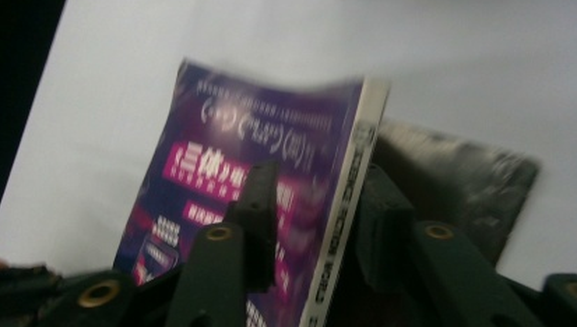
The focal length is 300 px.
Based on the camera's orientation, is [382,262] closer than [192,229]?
Yes

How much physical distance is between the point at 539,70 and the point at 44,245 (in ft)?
1.362

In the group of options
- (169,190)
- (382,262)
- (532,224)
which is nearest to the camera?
(382,262)

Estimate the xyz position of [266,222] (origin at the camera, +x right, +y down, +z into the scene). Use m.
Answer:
(-0.005, 0.014, 0.072)

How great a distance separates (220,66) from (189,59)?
3.7 cm

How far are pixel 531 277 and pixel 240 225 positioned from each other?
10.8 centimetres

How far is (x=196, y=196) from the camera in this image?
0.189 meters

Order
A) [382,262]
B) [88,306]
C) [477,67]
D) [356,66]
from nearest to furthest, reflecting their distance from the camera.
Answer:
1. [88,306]
2. [382,262]
3. [477,67]
4. [356,66]

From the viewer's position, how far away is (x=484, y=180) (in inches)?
4.79

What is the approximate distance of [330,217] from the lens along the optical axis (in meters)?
0.083

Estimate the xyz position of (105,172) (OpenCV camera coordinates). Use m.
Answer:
(-0.166, 0.008, 0.272)

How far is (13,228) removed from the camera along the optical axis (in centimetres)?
35.6

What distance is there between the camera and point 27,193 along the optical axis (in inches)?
14.08

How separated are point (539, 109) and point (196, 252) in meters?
0.135

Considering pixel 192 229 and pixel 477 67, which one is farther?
pixel 192 229

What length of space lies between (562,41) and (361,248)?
0.118 meters

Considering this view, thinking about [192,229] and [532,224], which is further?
[192,229]

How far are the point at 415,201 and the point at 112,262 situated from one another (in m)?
0.232

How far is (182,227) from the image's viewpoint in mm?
190

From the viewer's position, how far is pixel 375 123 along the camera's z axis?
0.310 feet

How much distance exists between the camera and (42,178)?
343 millimetres

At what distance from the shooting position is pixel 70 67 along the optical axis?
0.372m

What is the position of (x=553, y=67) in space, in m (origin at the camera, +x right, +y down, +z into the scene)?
(0.104, -0.037, 0.119)
